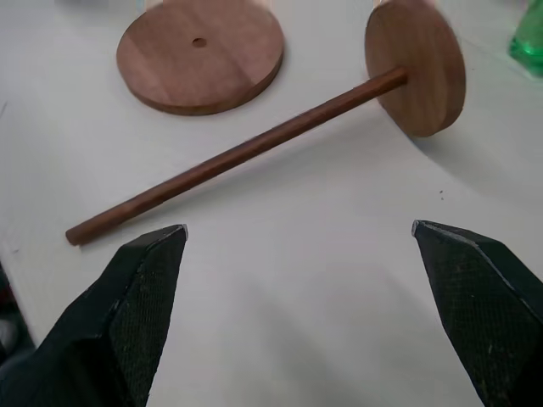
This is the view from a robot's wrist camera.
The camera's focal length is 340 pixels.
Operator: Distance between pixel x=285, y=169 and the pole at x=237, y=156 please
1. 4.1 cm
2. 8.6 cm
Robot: 1
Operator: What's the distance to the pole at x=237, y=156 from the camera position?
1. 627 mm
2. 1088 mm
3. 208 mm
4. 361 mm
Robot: 3
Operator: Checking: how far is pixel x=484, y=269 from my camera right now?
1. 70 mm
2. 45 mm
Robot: 1
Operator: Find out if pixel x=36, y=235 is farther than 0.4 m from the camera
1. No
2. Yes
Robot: 1
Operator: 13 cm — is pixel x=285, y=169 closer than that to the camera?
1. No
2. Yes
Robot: 1
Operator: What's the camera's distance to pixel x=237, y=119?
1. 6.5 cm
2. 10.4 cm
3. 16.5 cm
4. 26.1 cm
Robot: 4
